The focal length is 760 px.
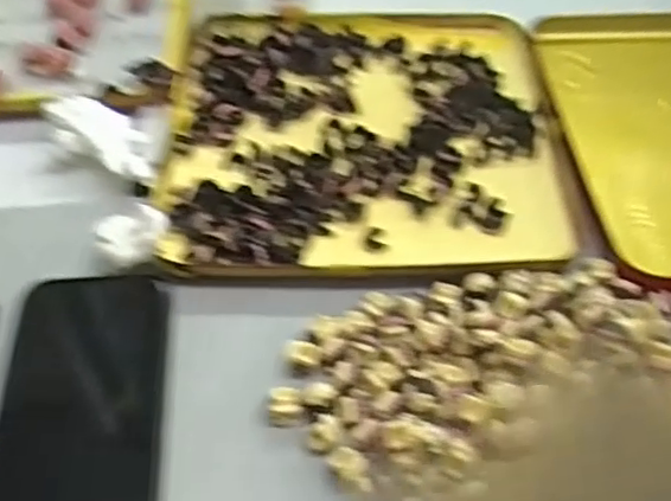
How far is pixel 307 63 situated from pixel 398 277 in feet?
0.674

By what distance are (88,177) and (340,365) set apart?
0.226m

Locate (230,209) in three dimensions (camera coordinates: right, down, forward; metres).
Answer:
(-0.060, -0.024, 0.433)

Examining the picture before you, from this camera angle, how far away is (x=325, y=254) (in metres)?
0.416

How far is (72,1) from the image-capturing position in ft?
1.919

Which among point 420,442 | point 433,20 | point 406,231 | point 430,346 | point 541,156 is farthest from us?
point 433,20

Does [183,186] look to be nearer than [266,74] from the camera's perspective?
Yes

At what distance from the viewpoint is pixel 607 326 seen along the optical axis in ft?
1.210

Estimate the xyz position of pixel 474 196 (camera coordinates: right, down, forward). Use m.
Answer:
(0.083, -0.033, 0.451)

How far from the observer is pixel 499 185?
0.460 meters

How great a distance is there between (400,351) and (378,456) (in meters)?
0.057

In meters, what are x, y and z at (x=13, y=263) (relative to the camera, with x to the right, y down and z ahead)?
(-0.196, 0.008, 0.460)

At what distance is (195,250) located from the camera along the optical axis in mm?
416

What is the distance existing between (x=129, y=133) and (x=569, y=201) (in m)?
0.274

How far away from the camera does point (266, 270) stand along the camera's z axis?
0.405 m

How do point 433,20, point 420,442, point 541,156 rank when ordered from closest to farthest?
point 420,442 → point 541,156 → point 433,20

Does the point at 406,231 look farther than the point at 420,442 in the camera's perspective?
Yes

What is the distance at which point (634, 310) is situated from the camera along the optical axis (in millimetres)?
378

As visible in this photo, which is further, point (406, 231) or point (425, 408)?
point (406, 231)

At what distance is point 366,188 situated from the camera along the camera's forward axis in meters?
0.455

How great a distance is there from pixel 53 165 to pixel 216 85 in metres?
0.119

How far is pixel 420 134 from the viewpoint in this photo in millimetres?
486

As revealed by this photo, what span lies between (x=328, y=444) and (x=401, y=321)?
0.075 metres
